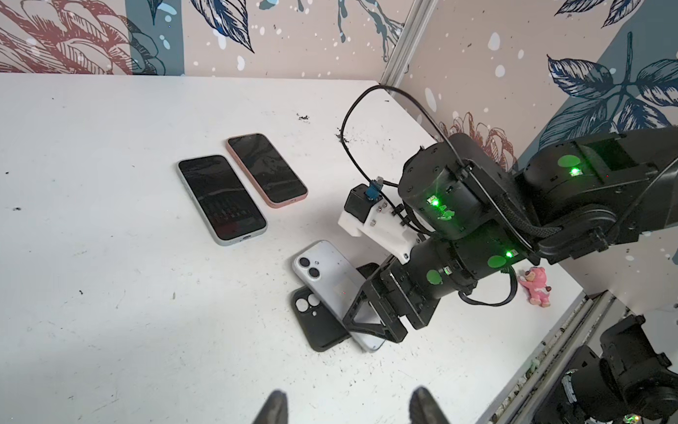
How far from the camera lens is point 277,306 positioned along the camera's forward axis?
15.68 inches

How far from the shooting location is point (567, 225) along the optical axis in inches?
9.27

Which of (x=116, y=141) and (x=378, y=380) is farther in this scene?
(x=116, y=141)

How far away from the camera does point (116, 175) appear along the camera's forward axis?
0.44 metres

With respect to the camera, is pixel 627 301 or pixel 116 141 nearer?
pixel 116 141

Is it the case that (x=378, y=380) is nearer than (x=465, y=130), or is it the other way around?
(x=378, y=380)

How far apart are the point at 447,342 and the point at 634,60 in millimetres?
554

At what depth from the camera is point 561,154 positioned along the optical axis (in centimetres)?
26.5

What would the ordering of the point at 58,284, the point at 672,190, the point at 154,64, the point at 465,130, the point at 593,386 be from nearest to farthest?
the point at 672,190, the point at 58,284, the point at 593,386, the point at 154,64, the point at 465,130

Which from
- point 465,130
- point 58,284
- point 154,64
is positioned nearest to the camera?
point 58,284

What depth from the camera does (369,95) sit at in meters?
0.86

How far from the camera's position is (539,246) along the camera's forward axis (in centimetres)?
24.9

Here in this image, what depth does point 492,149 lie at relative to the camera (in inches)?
31.02

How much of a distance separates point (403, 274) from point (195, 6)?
566 millimetres

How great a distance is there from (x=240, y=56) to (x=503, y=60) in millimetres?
566

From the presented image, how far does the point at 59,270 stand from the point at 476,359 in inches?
19.69

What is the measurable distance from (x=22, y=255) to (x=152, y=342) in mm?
157

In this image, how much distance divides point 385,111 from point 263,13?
13.59 inches

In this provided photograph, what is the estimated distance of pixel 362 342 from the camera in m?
0.40

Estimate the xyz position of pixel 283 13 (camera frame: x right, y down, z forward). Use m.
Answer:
(-0.112, -0.380, 0.686)

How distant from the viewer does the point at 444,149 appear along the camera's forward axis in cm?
27.0

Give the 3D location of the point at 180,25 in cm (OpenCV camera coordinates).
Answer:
(-27.8, -30.8, 59.5)

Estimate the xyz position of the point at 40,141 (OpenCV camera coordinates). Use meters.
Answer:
(-0.381, -0.083, 0.434)
